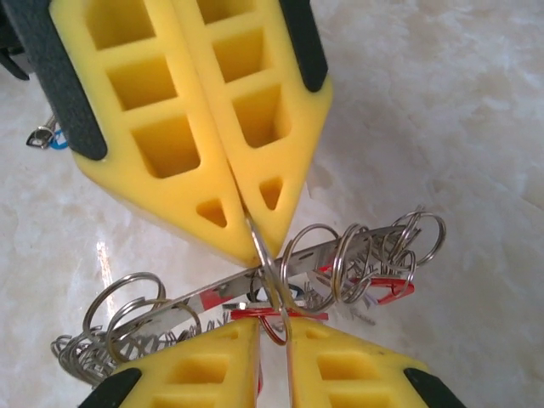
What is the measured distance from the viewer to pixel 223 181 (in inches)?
2.52

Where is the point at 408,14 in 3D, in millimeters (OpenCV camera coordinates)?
(161, -229, 391)

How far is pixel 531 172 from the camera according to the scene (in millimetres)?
299

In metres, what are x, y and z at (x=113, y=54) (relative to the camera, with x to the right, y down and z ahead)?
(-0.028, -0.027, 0.058)

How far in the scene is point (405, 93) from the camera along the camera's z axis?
1.115ft

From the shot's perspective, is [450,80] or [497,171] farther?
[450,80]

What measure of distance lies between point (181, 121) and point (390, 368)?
2.41 inches

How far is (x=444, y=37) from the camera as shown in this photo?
373mm

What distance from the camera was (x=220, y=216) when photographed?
70 millimetres

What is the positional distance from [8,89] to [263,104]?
15.91 inches

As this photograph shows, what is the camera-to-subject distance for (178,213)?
0.205ft

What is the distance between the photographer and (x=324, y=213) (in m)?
0.285

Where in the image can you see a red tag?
(387, 290)

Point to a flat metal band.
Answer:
(213,293)

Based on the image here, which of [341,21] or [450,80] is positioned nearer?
[450,80]

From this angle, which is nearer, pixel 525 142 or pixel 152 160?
pixel 152 160

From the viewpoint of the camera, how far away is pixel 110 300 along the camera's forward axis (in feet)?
0.839

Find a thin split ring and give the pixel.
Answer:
(264, 256)

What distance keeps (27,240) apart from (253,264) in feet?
0.942

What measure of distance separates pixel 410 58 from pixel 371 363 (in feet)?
1.233
